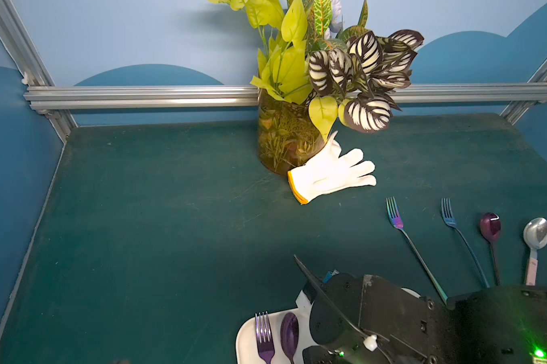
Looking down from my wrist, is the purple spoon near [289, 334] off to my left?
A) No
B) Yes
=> A
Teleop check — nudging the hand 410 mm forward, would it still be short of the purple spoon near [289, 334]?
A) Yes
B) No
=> B
